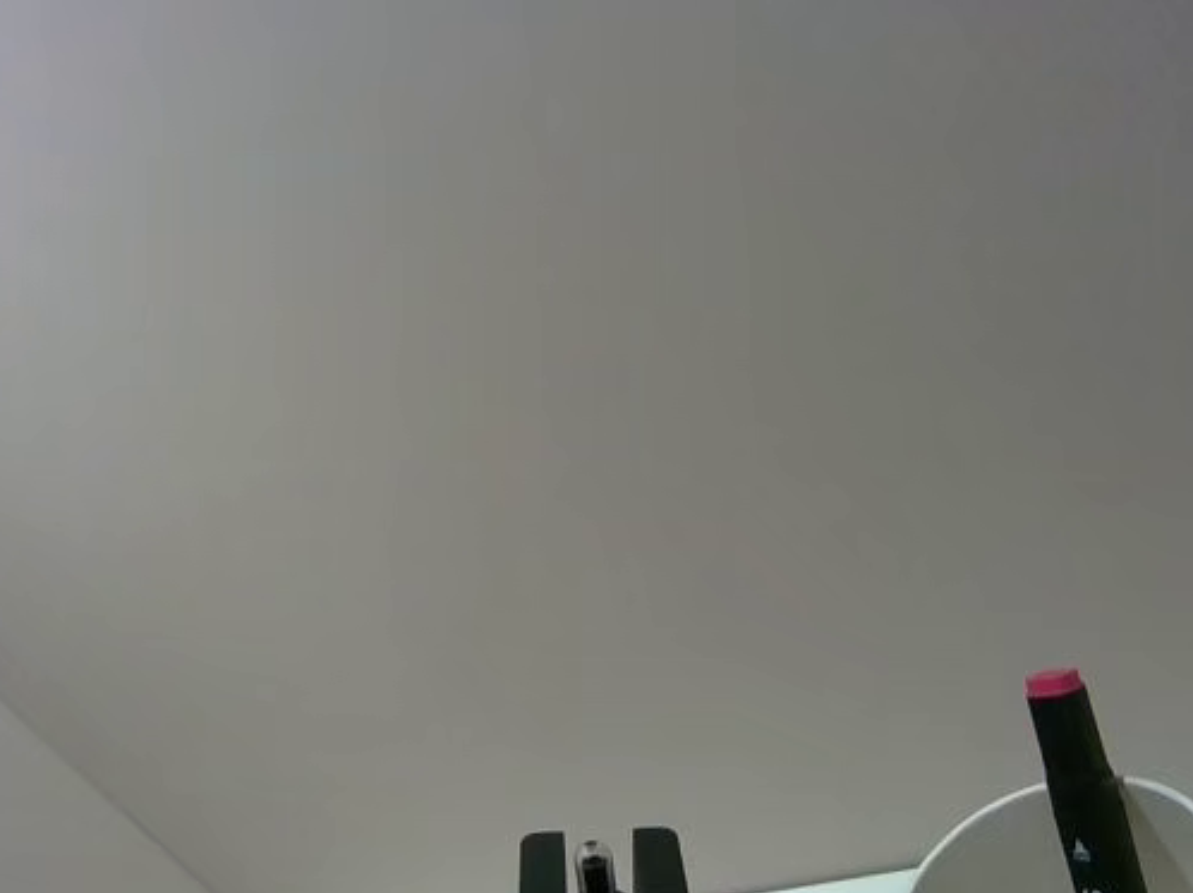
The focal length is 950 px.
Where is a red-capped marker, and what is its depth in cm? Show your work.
Pixel: (1093, 853)
Edges: (1066, 856), (1133, 839)
Size in pixels = sqrt((1133 - 1066)**2 + (856 - 839)**2) = 69 px
Actual size ~ 1.7 cm
Depth = focal length * actual size / size in pixels = 950 * 1.7 / 69 = 23.4 cm
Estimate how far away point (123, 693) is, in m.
0.704
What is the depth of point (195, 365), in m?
0.444
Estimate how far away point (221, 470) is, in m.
0.485
